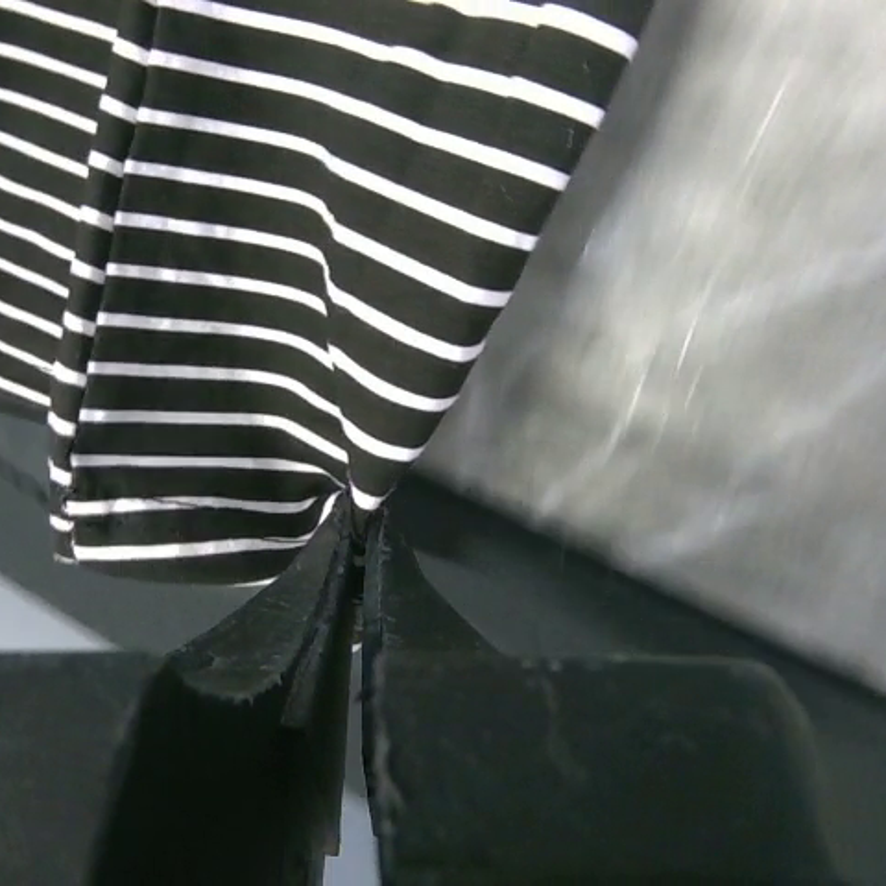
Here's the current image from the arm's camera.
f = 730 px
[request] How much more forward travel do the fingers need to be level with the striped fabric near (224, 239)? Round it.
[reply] 0.04 meters.
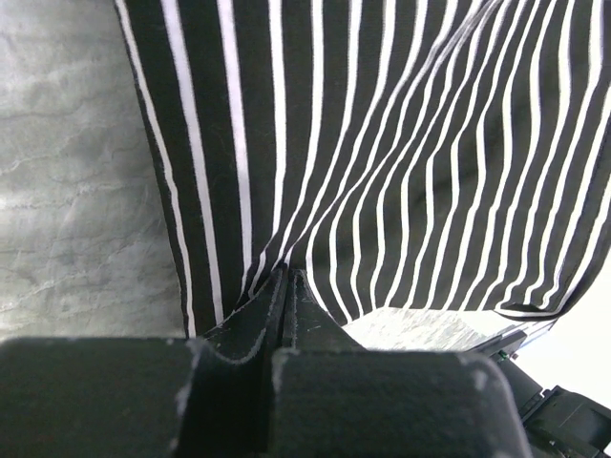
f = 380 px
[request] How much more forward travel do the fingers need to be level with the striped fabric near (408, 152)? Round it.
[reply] 0.03 meters.
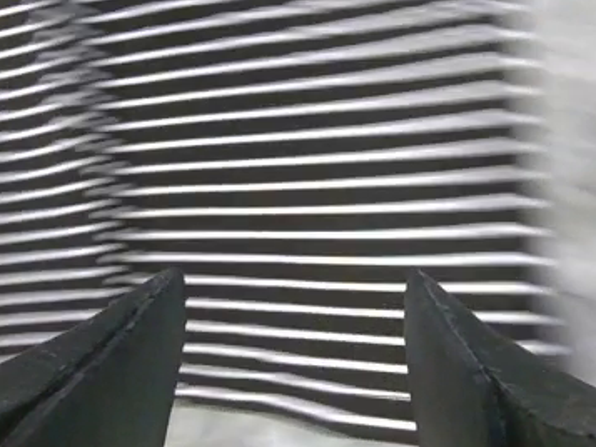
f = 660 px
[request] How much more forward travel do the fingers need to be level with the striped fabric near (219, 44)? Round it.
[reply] 0.15 meters.
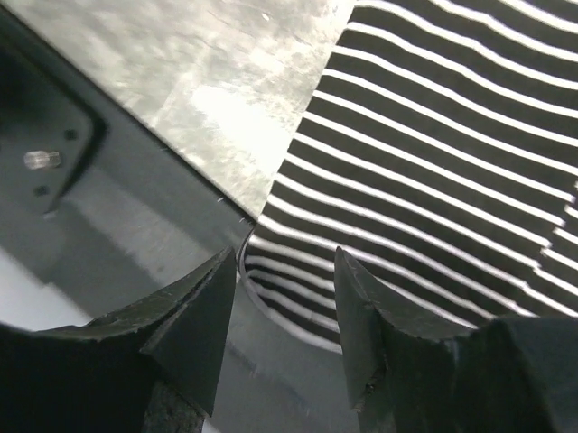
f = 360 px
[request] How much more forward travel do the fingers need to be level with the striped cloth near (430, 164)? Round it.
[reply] 0.04 meters.
